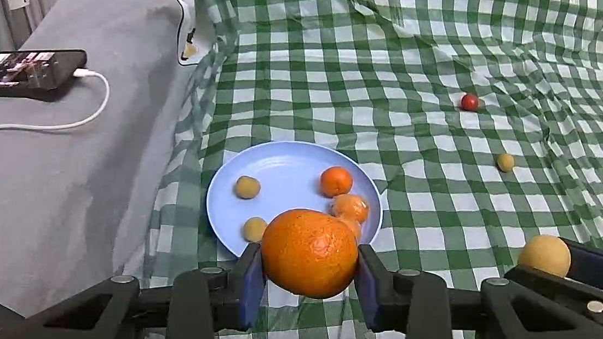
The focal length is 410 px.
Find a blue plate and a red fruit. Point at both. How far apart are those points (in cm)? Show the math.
Blue plate: at (280, 167), depth: about 51.0 cm
Red fruit: at (470, 102), depth: about 63.4 cm
Offset across the image: about 31.8 cm
Depth offset = 63.4 - 51.0 = 12.4 cm
Straight-line distance = sqrt(offset across the image^2 + depth offset^2) = sqrt(31.8^2 + 12.4^2) = 34.1 cm
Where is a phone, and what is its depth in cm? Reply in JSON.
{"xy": [23, 68], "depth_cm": 35.0}
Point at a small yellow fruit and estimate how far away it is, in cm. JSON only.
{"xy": [505, 162], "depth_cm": 54.6}
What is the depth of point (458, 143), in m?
0.59
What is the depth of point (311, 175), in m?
0.51
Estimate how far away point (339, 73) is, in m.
0.69
